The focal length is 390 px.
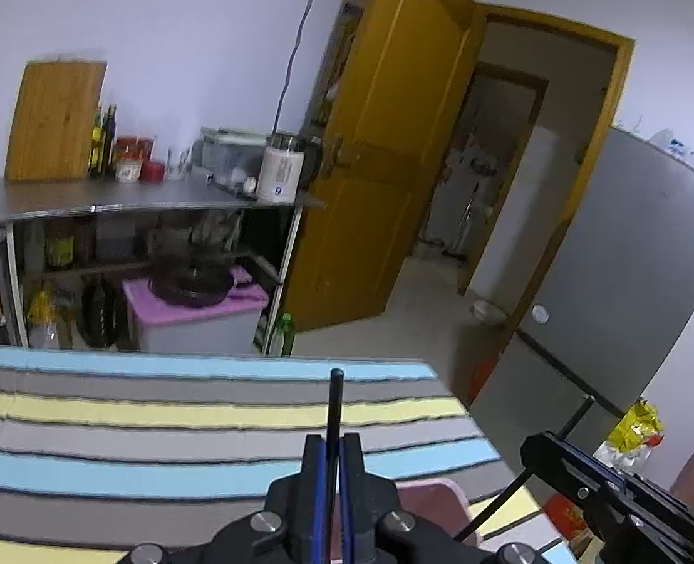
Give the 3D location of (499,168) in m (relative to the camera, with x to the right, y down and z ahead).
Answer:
(1.572, -1.219, 3.690)

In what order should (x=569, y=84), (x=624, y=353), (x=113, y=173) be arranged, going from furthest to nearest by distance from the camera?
(x=569, y=84)
(x=113, y=173)
(x=624, y=353)

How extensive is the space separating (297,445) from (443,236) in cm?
375.5

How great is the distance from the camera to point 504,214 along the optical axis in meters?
2.91

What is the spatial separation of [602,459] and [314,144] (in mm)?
1530

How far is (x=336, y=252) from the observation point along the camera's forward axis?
1813mm

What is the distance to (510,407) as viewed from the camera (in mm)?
1218

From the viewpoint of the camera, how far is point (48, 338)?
1.04 m

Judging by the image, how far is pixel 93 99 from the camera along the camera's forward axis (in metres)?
1.01

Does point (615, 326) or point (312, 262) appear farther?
point (312, 262)

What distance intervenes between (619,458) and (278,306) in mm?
1480

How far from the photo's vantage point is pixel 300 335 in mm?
1911

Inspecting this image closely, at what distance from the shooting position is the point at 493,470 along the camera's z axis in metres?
0.46

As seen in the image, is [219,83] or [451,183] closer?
[219,83]

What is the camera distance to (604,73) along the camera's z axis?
6.768 ft

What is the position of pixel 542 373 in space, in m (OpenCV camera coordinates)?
(0.651, 0.280, 1.137)

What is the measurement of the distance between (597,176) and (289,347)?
137.1 cm

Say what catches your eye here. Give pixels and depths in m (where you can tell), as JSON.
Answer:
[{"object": "pink utensil basket", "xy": [435, 497], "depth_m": 0.262}, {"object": "yellow door", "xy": [385, 165], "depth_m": 1.747}, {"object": "grey fridge", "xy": [629, 266], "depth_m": 0.919}, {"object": "thin black chopstick", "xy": [335, 409]}, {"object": "striped cloth", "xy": [146, 459], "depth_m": 0.330}]
